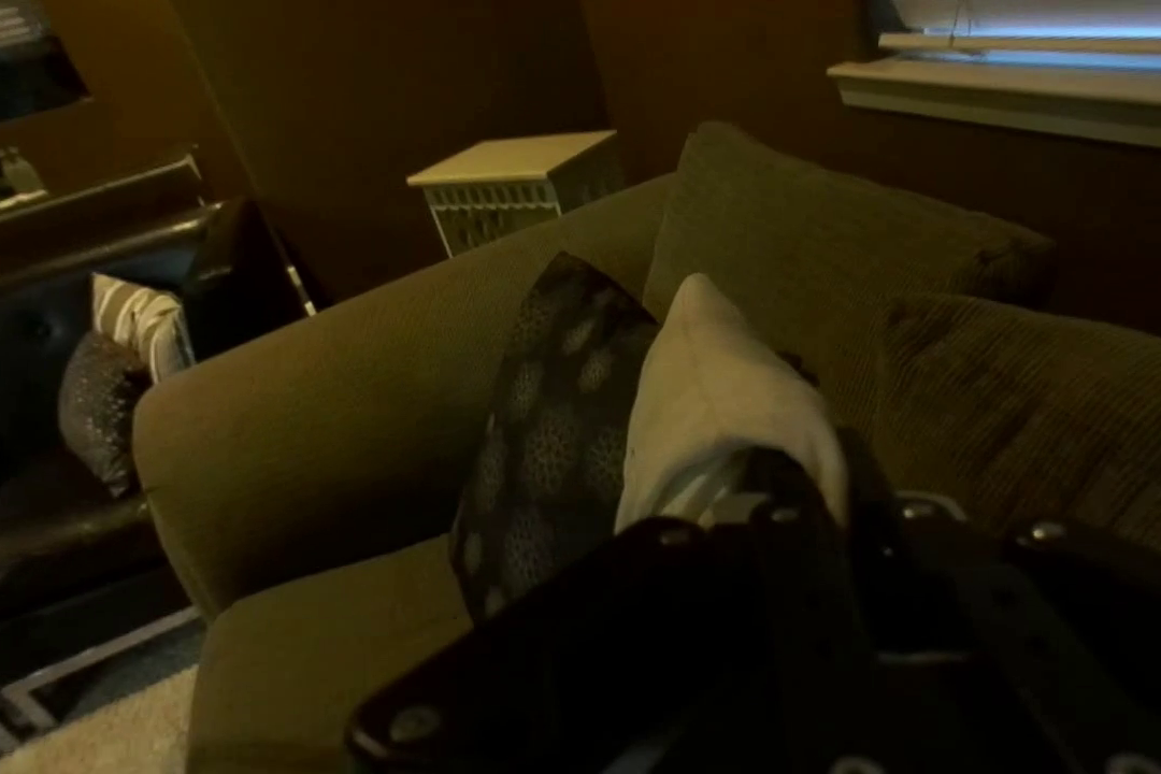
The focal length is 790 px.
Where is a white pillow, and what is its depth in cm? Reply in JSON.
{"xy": [134, 313], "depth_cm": 163.7}
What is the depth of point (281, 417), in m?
1.155
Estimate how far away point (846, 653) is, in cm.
8.9
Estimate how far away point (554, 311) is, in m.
1.007
